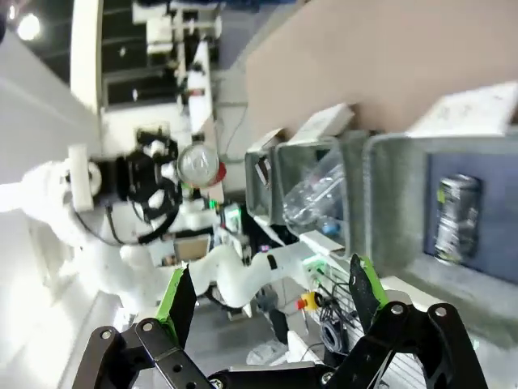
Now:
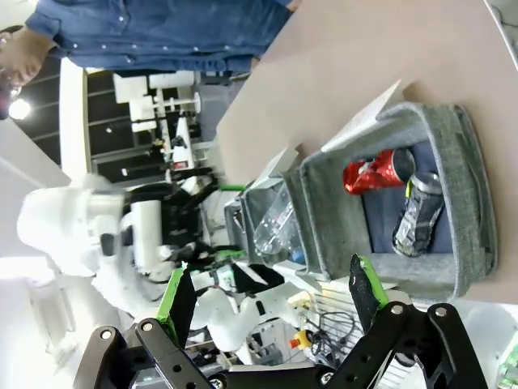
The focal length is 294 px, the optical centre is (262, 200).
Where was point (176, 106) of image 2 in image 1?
[195, 29]
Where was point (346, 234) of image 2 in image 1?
[400, 228]
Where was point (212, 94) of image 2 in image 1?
[236, 20]
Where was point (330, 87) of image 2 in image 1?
[412, 50]
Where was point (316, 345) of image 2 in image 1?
[323, 310]
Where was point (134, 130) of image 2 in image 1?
[149, 51]
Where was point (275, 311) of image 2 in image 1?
[288, 270]
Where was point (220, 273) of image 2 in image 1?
[227, 212]
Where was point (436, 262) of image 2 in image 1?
[498, 291]
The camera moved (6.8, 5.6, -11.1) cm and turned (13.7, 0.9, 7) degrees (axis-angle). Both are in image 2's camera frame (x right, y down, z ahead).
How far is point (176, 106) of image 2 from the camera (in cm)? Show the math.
Same point in image 1: (195, 29)
Lens distortion: too large to triangulate
Estimated depth ≈ 494.5 cm
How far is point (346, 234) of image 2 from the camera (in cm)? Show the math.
Same point in image 1: (400, 228)
Lens distortion: too large to triangulate
Estimated depth ≈ 52.8 cm
